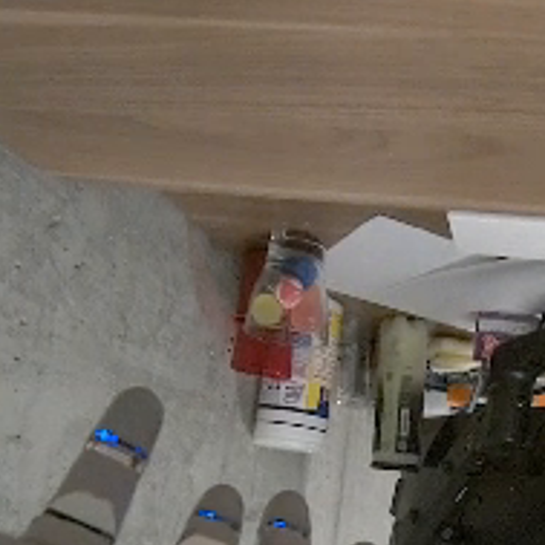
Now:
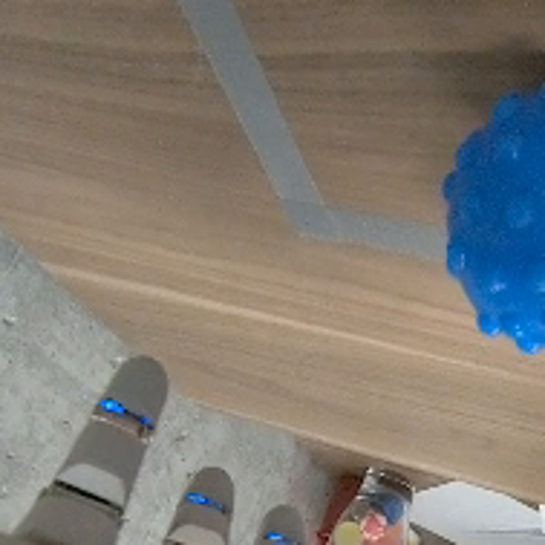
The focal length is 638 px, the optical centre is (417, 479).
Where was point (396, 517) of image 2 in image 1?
[311, 278]
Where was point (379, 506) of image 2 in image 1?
[290, 270]
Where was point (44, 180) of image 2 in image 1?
out of view
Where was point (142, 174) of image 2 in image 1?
out of view
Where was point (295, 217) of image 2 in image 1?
out of view
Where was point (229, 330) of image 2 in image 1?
[65, 51]
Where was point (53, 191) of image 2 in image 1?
out of view
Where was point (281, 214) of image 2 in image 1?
out of view
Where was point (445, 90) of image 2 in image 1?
out of view
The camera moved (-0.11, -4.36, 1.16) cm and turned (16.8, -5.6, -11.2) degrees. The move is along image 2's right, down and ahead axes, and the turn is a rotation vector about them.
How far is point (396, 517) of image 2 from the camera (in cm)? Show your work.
In image 1: (311, 278)
Lens distortion: small, but non-square pixels can throw off triangulation
Estimated depth ≈ 72.5 cm
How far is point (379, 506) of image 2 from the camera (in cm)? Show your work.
In image 1: (290, 270)
Lens distortion: small, but non-square pixels can throw off triangulation
Estimated depth ≈ 71.1 cm
